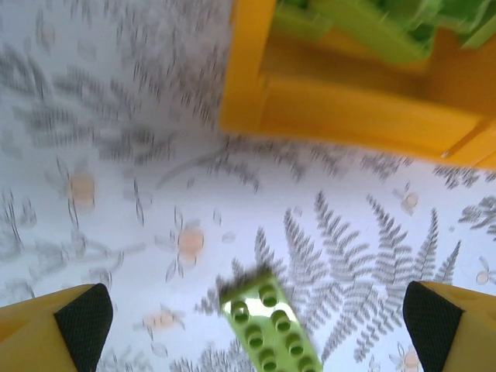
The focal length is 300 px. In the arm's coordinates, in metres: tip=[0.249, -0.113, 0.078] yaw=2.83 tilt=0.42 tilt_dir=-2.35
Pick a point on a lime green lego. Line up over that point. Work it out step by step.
Lime green lego: pixel (267, 328)
Where the gripper would land: (231, 242)
Offset right in the image ≈ 0.017 m
Offset up in the image ≈ -0.046 m
Image right, in the arm's axes = (cos(yaw), sin(yaw)) = (cos(2.83), sin(2.83)) = (-0.952, 0.307)
Image up, in the arm's axes = (-sin(yaw), cos(yaw)) = (-0.307, -0.952)
Move = offset right × image right + offset up × image up = 0.017 × (-0.952, 0.307) + (-0.046) × (-0.307, -0.952) = (-0.002, 0.049) m
New position = tip + move = (0.249, -0.113) + (-0.002, 0.049) = (0.247, -0.064) m
Distance to move = √((-0.002)² + 0.049²) = 0.049 m
Already lined up (within 0.02 m)? 0.049 ≥ 0.02, so no
